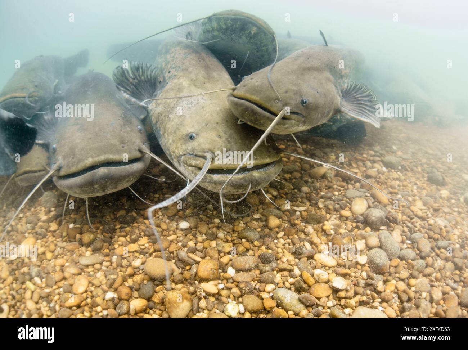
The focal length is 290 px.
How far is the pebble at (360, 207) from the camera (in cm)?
66.5
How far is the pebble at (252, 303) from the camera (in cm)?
46.4
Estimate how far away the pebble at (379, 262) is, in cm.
54.8
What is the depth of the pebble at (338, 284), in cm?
49.8
